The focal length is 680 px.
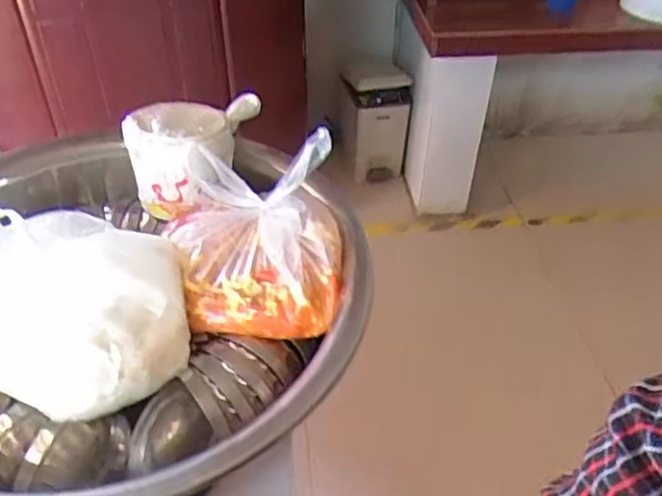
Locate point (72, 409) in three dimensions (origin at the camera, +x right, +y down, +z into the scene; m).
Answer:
(-0.249, 0.156, 0.652)

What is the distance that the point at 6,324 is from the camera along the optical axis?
686 mm

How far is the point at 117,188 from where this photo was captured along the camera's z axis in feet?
3.423

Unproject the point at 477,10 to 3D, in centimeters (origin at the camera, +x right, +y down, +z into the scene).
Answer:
(43.2, -70.2, 201.3)

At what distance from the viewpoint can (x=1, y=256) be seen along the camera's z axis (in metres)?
0.750

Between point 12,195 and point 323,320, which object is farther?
point 12,195

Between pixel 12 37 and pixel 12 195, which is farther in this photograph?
pixel 12 37

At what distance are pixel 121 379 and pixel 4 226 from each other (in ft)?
0.796

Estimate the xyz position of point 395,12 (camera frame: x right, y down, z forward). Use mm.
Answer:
(179, -648, 1878)

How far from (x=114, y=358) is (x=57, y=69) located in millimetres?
1489

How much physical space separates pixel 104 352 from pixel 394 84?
68.89 inches

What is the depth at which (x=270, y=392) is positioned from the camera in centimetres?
71.6

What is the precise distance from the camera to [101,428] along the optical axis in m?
0.676

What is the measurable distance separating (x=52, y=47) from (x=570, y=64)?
5.184 feet

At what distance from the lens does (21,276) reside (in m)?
0.746

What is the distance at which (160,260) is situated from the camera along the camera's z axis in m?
0.740

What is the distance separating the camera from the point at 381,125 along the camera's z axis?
2.372 metres

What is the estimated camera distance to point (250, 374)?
2.357ft

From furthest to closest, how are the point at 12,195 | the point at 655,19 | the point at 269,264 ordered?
1. the point at 655,19
2. the point at 12,195
3. the point at 269,264

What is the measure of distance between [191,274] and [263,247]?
0.292 feet

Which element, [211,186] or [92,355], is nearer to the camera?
[92,355]

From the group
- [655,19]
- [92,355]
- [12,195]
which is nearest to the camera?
[92,355]

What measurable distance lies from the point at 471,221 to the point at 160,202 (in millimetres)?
1497
